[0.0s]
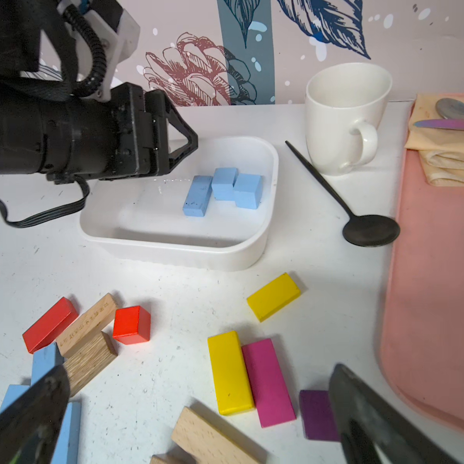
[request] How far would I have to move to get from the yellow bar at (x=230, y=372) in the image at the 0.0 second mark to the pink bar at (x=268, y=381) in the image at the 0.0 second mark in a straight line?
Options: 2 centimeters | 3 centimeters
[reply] 3 centimeters
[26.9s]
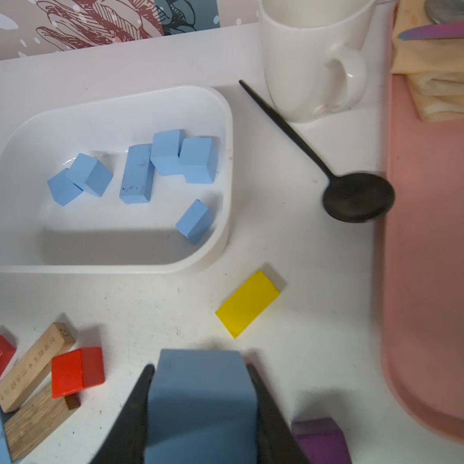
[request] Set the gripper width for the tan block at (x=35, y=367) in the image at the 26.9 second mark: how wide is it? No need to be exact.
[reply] 3 centimeters.
